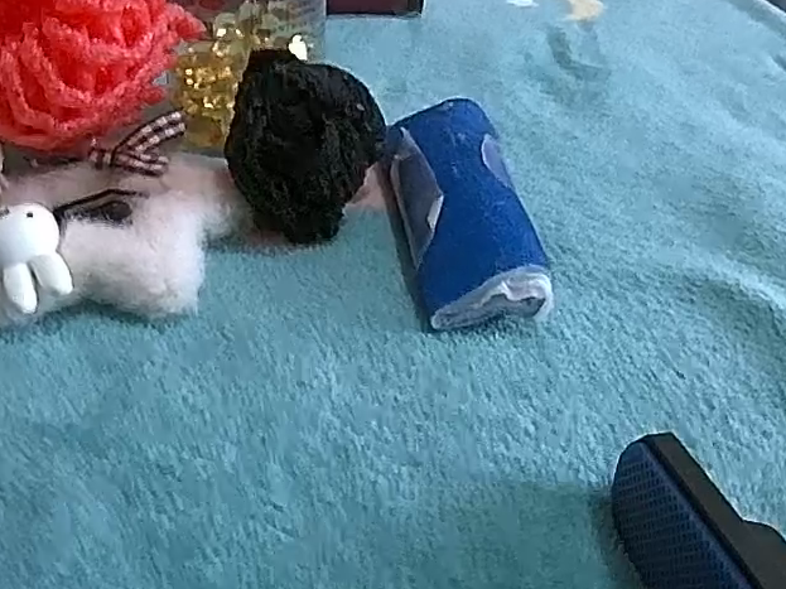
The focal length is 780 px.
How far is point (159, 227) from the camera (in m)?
0.15
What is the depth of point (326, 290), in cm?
15.5
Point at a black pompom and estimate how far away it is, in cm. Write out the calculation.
Pixel: (305, 138)
Edge pixels: (272, 229), (328, 66)
Span in pixels = √((328 − 272)² + (229 − 66)²) = 172 px
Physical span ≈ 3.7 cm
Distance = focal length × physical span / span in pixels = 780 × 3.7 / 172 = 16.8 cm
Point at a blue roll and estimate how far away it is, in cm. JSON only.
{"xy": [473, 246], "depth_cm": 14.7}
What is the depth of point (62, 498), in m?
0.11
